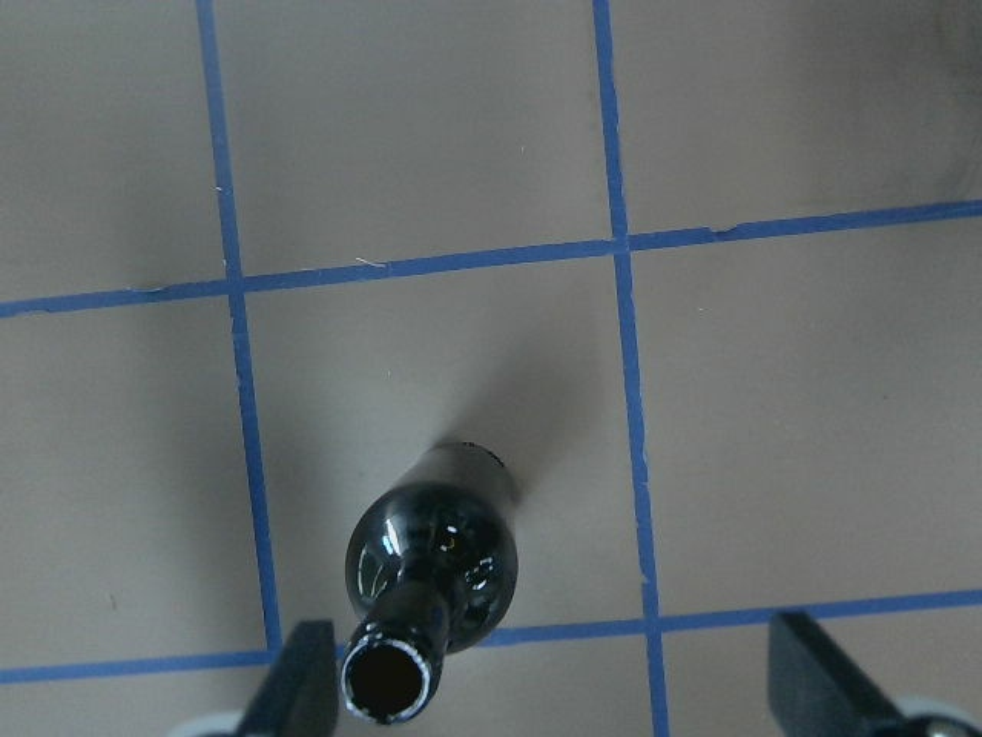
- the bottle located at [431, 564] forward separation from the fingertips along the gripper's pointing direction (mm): 108
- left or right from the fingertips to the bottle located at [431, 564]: left
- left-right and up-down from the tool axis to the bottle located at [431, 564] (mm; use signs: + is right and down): -36, 25
